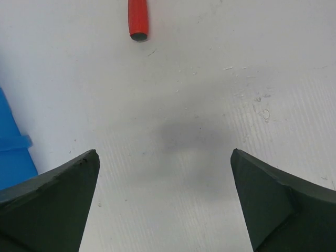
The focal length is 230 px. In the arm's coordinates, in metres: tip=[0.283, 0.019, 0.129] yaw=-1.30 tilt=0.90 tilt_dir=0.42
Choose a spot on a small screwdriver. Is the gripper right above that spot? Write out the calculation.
Small screwdriver: pixel (138, 21)
Going straight down, the gripper lands at: (185, 143)
Offset right in the picture: about -0.049 m
Offset up in the picture: about 0.136 m
Picture right, in the arm's axes = (cos(yaw), sin(yaw)) = (cos(-1.30), sin(-1.30)) = (0.267, -0.964)
Picture up, in the arm's axes = (-sin(yaw), cos(yaw)) = (0.964, 0.267)
Move = offset right * picture right + offset up * picture up = -0.049 * (0.267, -0.964) + 0.136 * (0.964, 0.267) = (0.118, 0.084) m
New position = tip + move = (0.283, 0.019) + (0.118, 0.084) = (0.401, 0.103) m
Distance to move = sqrt(0.118^2 + 0.084^2) = 0.145 m
Lined up (within 0.02 m)? 0.145 >= 0.02, so no
